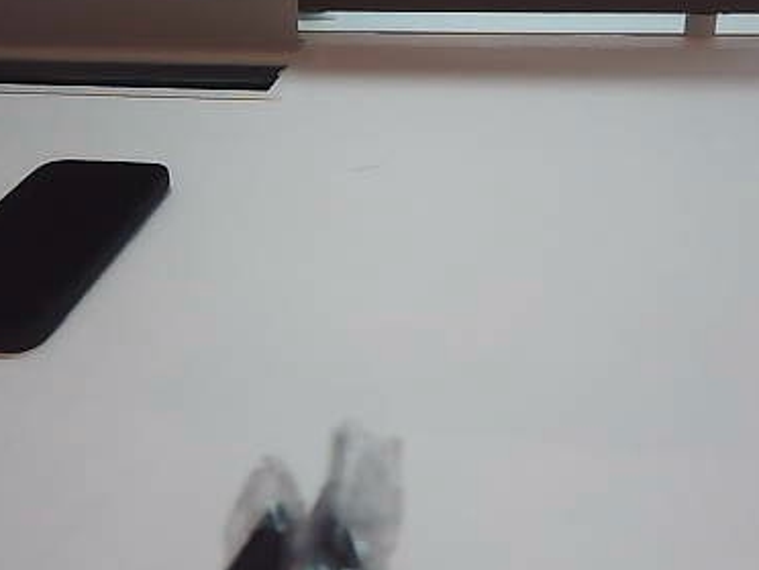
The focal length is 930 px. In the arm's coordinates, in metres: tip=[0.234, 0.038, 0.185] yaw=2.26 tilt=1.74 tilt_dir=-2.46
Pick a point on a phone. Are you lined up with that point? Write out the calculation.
Phone: pixel (9, 278)
Going straight down, the gripper lands: below the image
Error right in the image: about -0.189 m
Error up in the image: about 0.321 m
Image right, in the arm's axes = (cos(yaw), sin(yaw)) = (cos(2.26), sin(2.26)) = (-0.636, 0.772)
Image up, in the arm's axes = (-sin(yaw), cos(yaw)) = (-0.772, -0.636)
Move = error right * image right + error up * image up = -0.189 * (-0.636, 0.772) + 0.321 * (-0.772, -0.636) = (-0.128, -0.350) m
New position = tip + move = (0.234, 0.038) + (-0.128, -0.350) = (0.106, -0.312) m
Distance to move = sqrt((-0.128)^2 + (-0.350)^2) = 0.373 m
Lined up (within 0.02 m)? 0.373 >= 0.02, so no
